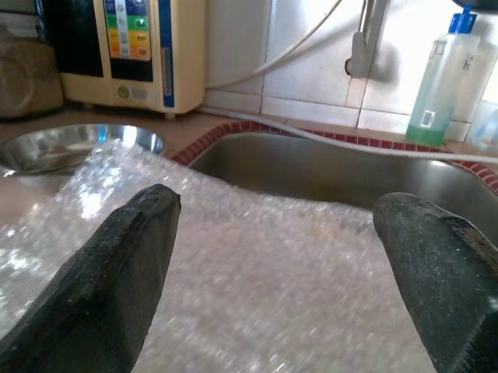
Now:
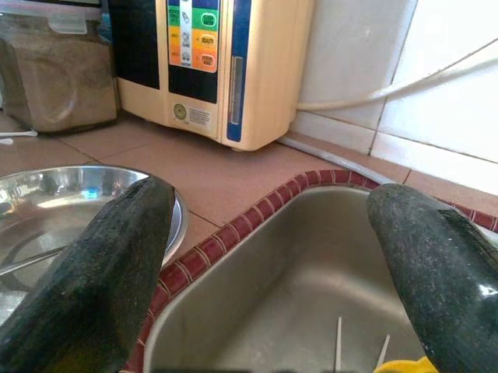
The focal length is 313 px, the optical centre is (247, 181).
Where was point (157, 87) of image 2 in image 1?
[101, 75]
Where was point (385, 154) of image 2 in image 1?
[270, 111]
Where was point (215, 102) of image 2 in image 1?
[152, 81]
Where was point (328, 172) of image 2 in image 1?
[236, 123]
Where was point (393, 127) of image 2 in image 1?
[272, 91]
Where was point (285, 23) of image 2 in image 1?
[193, 25]
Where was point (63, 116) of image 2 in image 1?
[24, 103]
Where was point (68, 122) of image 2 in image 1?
[28, 108]
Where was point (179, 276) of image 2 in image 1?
hidden
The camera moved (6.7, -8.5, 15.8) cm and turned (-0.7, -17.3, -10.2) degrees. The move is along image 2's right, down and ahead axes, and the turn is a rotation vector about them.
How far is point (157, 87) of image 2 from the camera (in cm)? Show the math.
Match in image 1: (101, 75)
Lens distortion: small
Without the rotation = (101, 75) rotated by (0.7, 17.3, 10.2) degrees = (223, 65)
Shift in x = 223 − 157 = 66 px
Pixels from centre = 223 − 247 = -24 px
Depth = (focal length × move right − pixels from centre × move ahead) / shift = (313 × 6.7 − (-24) × 15.8) / 66 = (2097.1 − (-379.2)) / 66 = 2476.3 / 66 = 37.5 cm
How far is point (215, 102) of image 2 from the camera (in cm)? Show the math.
Match in image 1: (152, 81)
Lens distortion: small
Without the rotation = (152, 81) rotated by (0.7, 17.3, 10.2) degrees = (267, 74)
Shift in x = 267 − 215 = 52 px
Pixels from centre = 267 − 247 = 20 px
Depth = (focal length × move right − pixels from centre × move ahead) / shift = (313 × 6.7 − 20 × 15.8) / 52 = (2097.1 − 316) / 52 = 1781.1 / 52 = 34.3 cm
